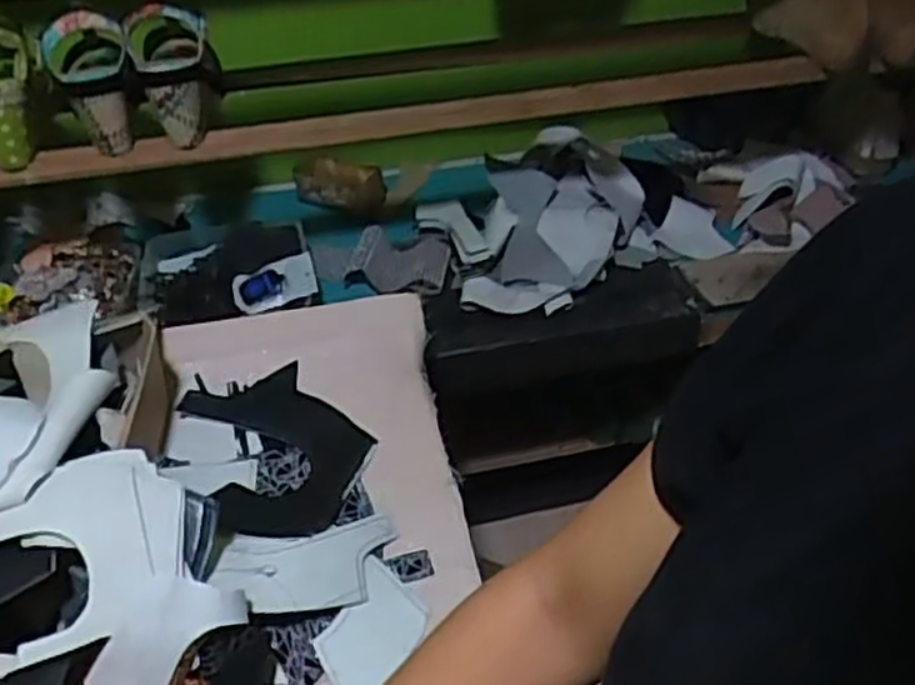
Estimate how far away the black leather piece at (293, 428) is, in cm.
74.0
